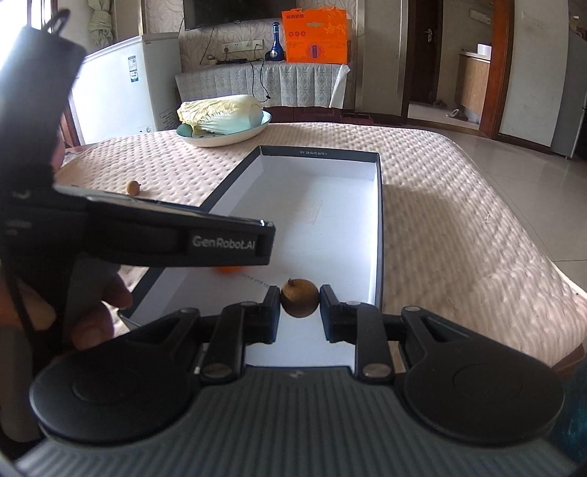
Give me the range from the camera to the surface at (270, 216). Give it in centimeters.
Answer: 30.3 cm
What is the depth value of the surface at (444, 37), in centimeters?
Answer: 233.9 cm
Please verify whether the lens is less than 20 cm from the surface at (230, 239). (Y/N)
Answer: Y
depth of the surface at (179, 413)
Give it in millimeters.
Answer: 40 mm
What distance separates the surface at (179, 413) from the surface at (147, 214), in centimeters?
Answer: 6.0 cm
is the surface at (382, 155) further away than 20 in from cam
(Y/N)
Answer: N
